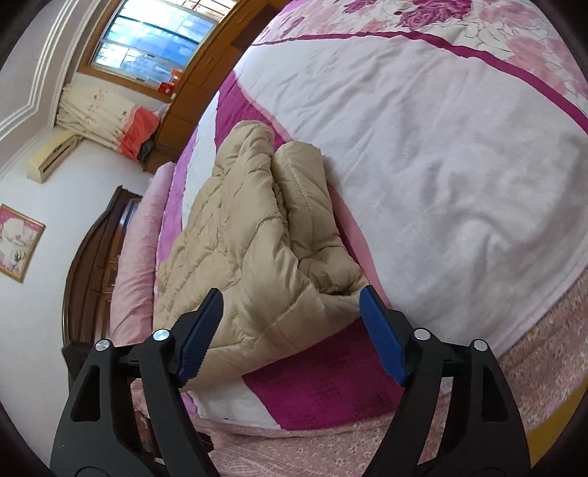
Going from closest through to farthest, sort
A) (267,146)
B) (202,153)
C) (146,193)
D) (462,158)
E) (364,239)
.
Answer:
(462,158), (364,239), (267,146), (202,153), (146,193)

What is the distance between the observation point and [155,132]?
1.933m

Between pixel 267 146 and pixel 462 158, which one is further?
pixel 267 146

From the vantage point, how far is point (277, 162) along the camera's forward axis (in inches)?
7.49

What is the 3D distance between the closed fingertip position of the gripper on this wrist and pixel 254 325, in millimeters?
36

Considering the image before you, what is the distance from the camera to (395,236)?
0.138 m

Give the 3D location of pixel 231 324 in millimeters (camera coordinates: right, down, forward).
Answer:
(-45, 68, 156)

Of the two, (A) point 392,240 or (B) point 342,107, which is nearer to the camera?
(A) point 392,240

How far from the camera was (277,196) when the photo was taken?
17.2 centimetres

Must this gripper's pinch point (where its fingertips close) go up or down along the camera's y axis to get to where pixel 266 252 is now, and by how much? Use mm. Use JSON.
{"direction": "up", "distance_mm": 26}

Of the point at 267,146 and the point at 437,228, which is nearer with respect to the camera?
the point at 437,228

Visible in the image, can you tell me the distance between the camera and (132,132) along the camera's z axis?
181.8 centimetres

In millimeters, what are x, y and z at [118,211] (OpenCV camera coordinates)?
(-1549, -208, 1577)

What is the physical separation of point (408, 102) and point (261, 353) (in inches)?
9.40

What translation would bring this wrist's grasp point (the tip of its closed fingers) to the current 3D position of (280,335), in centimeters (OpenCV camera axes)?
(-0.8, 2.7, 0.4)

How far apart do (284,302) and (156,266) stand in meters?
1.148

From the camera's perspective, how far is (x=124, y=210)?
1.621 metres

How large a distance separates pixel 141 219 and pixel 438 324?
56.63 inches

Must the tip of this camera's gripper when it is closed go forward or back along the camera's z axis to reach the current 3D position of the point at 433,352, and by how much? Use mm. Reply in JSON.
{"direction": "back", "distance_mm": 71}

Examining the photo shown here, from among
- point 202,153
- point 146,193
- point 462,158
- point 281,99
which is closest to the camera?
point 462,158

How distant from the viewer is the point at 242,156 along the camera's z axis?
20.1cm

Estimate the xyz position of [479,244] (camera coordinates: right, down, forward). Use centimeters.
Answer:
(10.7, 0.6, 9.4)

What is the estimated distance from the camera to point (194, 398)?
0.345 metres

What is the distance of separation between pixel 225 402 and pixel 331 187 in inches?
13.29

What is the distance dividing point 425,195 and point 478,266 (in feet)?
0.190

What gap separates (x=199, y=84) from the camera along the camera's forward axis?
167.9cm

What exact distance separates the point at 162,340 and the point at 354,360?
13.7 centimetres
